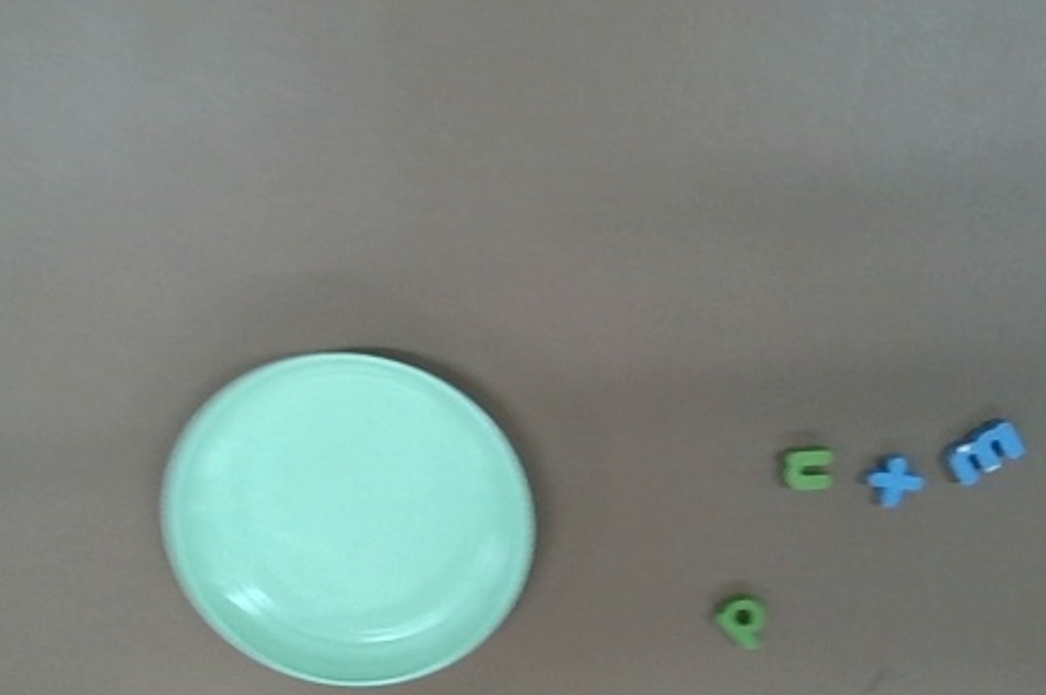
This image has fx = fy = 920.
| the green plate physical width (inches) | 8.0 |
| Euclidean the green plate at (349, 516)–the blue cross at (890, 481) (inches) | 12.0 |
